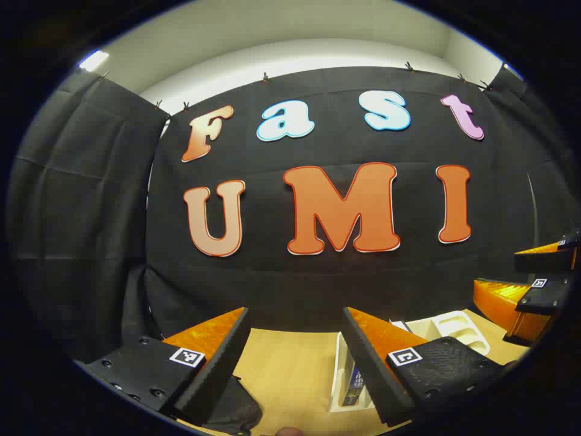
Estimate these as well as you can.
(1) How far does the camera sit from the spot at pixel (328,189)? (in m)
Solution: 0.626 metres
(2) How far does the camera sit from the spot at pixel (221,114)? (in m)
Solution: 0.766 metres
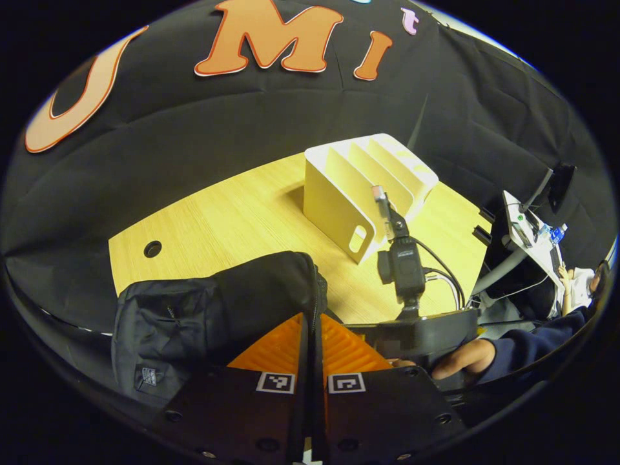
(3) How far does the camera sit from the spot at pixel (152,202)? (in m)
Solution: 0.455 metres
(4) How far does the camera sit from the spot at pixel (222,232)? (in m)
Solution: 0.475 metres
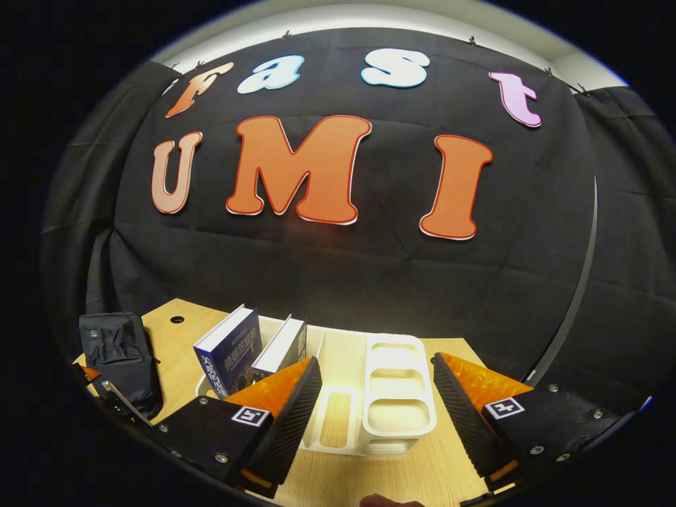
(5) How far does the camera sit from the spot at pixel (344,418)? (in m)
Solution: 0.340 metres
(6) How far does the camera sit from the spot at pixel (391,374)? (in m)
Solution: 0.300 metres
